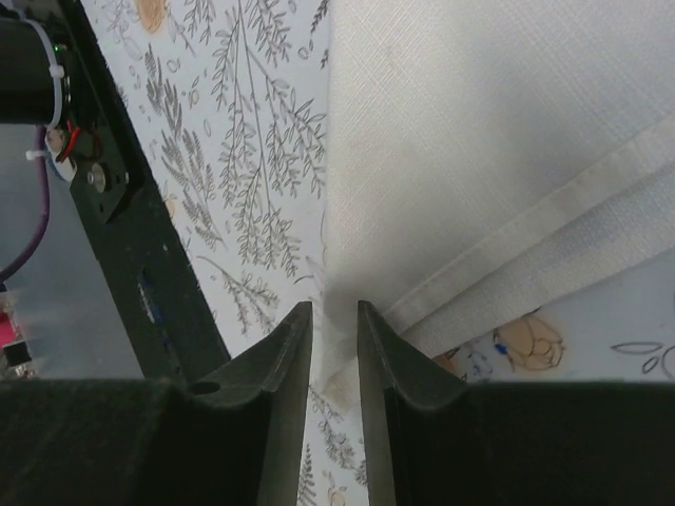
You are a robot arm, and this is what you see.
* **distance between point (342, 271) and point (73, 200) (meters):** 0.28
* **depth excess of point (68, 228) over point (460, 265) (meters):** 0.23
* **camera distance difference point (203, 241) vs point (342, 271) (meters):** 0.06
* **3D distance between point (366, 26) and point (203, 241) (meters):** 0.14
* **camera range to point (569, 110) (meters):** 0.10
* **depth of point (366, 26) (meters):** 0.13
